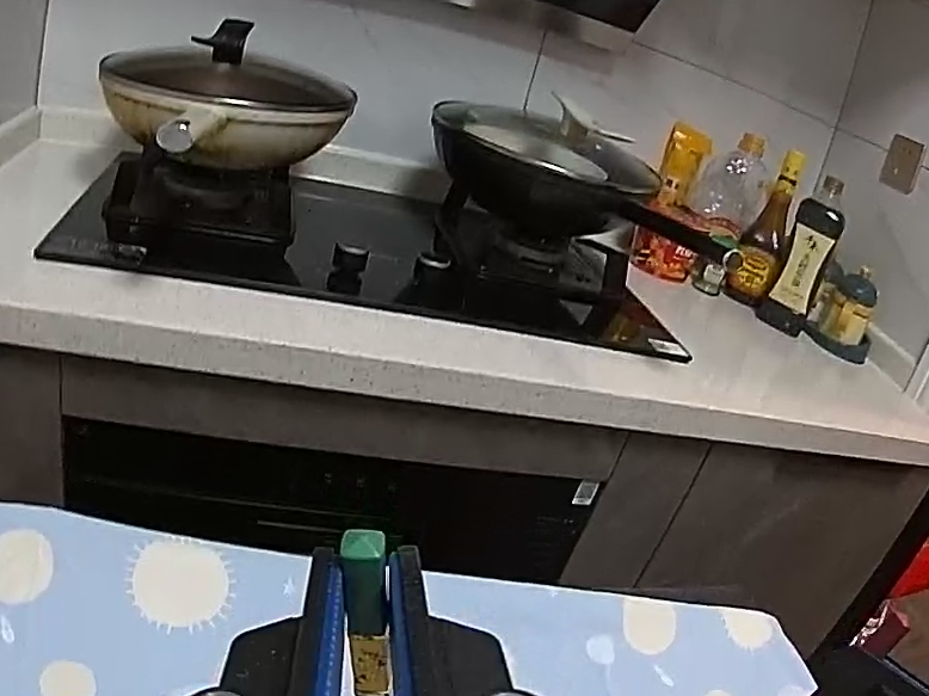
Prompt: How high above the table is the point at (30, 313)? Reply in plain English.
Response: Its height is 18 mm.

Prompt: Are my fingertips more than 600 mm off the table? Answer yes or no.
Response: No

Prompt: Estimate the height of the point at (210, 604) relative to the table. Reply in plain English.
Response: Its height is 0 mm.

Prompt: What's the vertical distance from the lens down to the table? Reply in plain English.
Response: It's 387 mm up.

